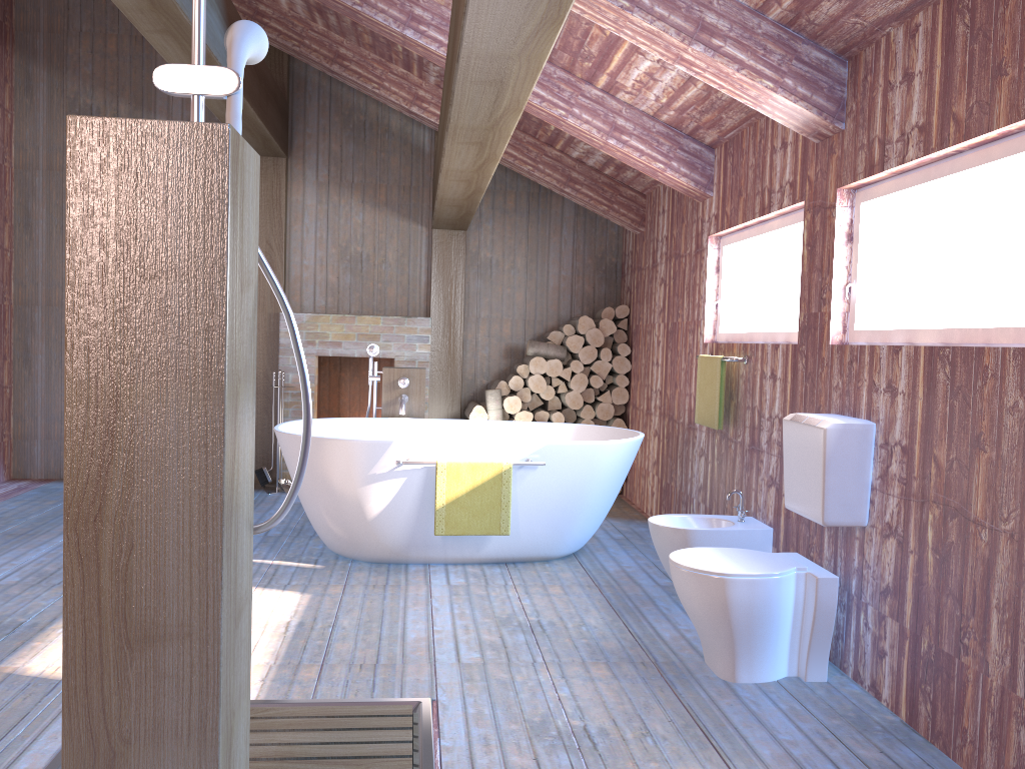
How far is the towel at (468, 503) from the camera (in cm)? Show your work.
Edge pixels: (435, 498), (511, 498)
Real span ≈ 36.6 cm
Span in pixels = 511 − 435 = 76 px
Focal length ≈ 890 px
Distance = focal length × real span / span in pixels = 890 × 36.6 / 76 = 428.6 cm
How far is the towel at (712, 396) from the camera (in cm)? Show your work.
Edge pixels: (712, 355), (708, 427)
Real span ≈ 36.6 cm
Span in pixels = √((712 − 708)² + (427 − 355)²) = 72 px
Distance = focal length × real span / span in pixels = 890 × 36.6 / 72 = 452.4 cm
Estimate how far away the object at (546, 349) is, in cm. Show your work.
Edge pixels: (525, 349), (566, 352)
Real span ≈ 30.9 cm
Span in pixels = √((566 − 525)² + (352 − 349)²) = 41 px
Distance = focal length × real span / span in pixels = 890 × 30.9 / 41 = 670.8 cm
